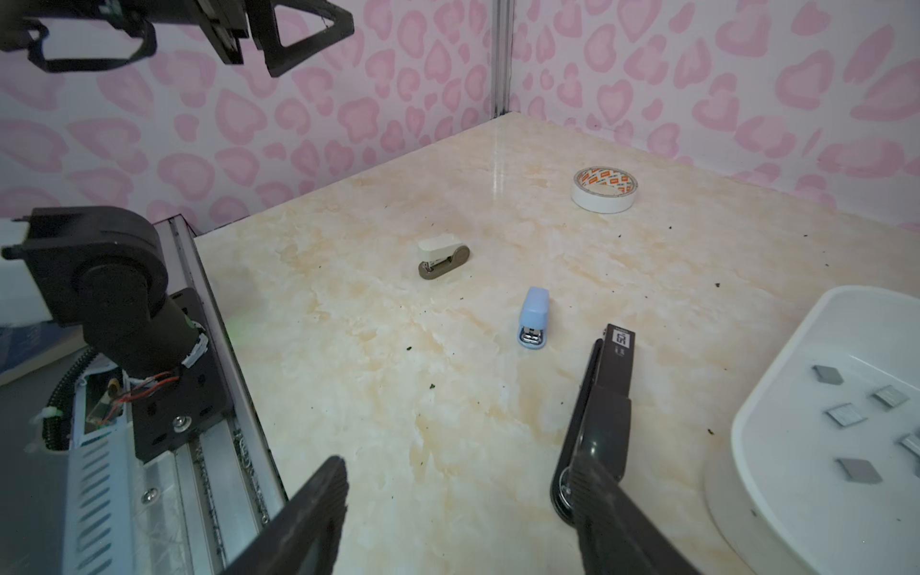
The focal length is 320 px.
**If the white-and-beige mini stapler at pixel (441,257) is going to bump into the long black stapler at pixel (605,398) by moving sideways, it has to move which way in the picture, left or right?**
right

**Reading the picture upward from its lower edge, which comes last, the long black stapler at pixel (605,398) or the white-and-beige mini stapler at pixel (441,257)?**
the white-and-beige mini stapler

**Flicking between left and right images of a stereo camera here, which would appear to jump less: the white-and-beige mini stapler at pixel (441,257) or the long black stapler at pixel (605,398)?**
the white-and-beige mini stapler

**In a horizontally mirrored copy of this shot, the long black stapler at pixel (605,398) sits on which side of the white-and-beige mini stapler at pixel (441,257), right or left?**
left

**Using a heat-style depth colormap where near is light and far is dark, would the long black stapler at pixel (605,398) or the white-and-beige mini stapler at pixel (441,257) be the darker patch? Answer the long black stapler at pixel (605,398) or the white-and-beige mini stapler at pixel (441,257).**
the white-and-beige mini stapler

